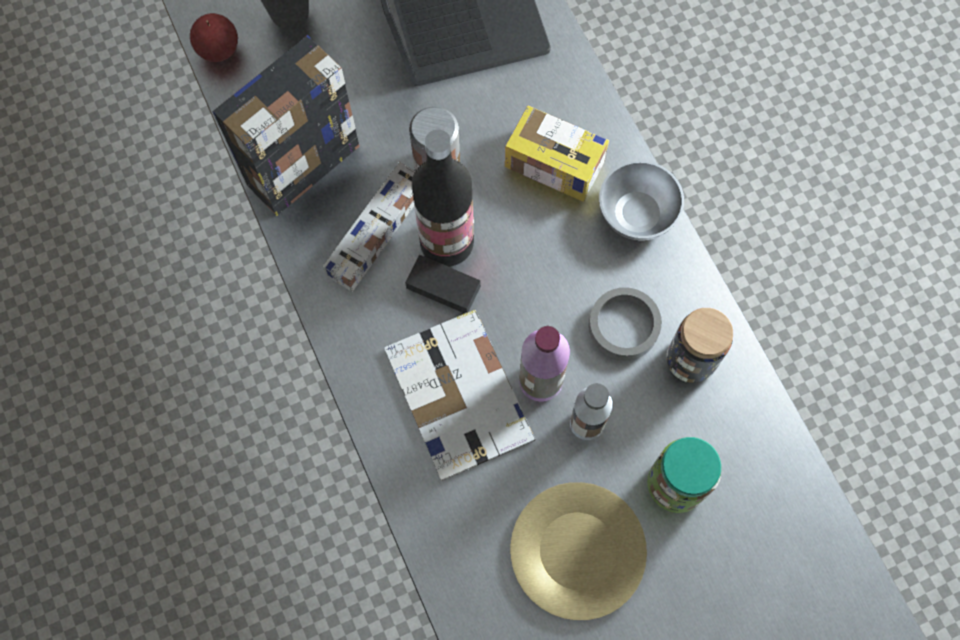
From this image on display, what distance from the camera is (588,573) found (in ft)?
4.721

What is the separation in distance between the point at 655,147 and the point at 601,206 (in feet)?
3.568

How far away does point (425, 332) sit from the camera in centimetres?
153.7

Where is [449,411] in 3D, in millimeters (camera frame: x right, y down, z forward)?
(-40, 121, 1501)

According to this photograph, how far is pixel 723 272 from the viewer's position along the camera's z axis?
2489 mm

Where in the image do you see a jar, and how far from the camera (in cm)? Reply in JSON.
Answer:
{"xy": [700, 344], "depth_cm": 141.2}

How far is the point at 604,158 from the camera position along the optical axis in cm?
161.1

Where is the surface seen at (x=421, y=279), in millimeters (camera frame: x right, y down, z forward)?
(-80, -55, 1545)

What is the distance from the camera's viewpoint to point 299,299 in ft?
5.133

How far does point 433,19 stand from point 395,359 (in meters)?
0.531

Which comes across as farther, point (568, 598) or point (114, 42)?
point (114, 42)

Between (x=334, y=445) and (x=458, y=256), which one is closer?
(x=458, y=256)

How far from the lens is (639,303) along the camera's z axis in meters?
1.552

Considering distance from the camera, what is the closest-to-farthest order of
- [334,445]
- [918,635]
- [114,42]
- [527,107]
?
1. [918,635]
2. [527,107]
3. [334,445]
4. [114,42]

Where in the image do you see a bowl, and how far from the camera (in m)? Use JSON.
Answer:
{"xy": [641, 200], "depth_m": 1.604}

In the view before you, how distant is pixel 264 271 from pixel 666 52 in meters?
1.067

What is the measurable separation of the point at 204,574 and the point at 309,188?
3.350 feet

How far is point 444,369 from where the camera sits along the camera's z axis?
4.986 feet

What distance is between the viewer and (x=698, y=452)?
1.369 meters
